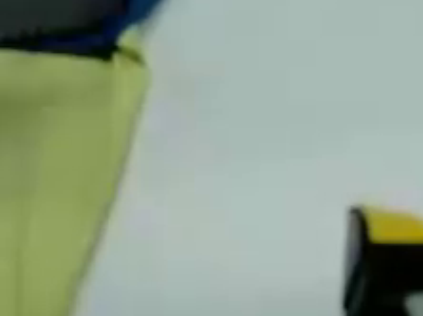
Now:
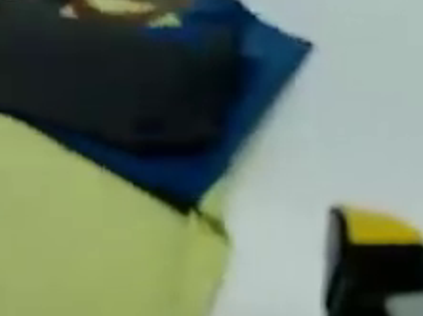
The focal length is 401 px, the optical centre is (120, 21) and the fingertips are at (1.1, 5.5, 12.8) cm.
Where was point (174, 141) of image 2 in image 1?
[96, 19]
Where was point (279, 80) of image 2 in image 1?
out of view
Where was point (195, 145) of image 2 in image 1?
[110, 16]
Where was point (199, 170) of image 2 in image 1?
[115, 29]
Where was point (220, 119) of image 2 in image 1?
[127, 0]
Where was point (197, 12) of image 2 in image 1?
out of view
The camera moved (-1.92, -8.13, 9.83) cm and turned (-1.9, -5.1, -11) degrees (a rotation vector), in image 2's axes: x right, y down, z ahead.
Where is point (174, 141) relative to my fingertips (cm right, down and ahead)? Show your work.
Same point in image 1: (96, 19)
Lens distortion: small
Corrected for the turn = (96, 19) rotated by (1.9, 5.1, 11) degrees = (134, 5)
Shift in y = 5 - 141 = -136 px
Pixels from centre = 5 - 21 = -16 px
Depth = (focal length * move down - pixels from centre * move ahead) / shift = (401 * (-8.13) - (-16) * 9.83) / (-136) = (-3260.13 - (-157.28)) / (-136) = -3102.85 / (-136) = 22.8 cm
Right of the camera ≈ 3.2 cm
Down from the camera ≈ 7.1 cm
Offset = (right, down, depth) - fingertips = (3.2, 7.1, 22.8) - (1.1, 5.5, 12.8) = (2.1, 1.6, 10.0) cm
If I closed now, would that point be between the fingertips? no
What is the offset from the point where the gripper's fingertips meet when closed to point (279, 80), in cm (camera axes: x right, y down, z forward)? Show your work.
Same point in image 1: out of view, so can't triangulate
Depth ≈ 24.5 cm
Right of the camera ≈ 10.3 cm
Down from the camera ≈ 3.9 cm
Offset = (right, down, depth) - fingertips = (10.3, 3.9, 24.5) - (1.1, 5.5, 12.8) = (9.2, -1.6, 11.7) cm
If I closed now, would that point be between the fingertips? no
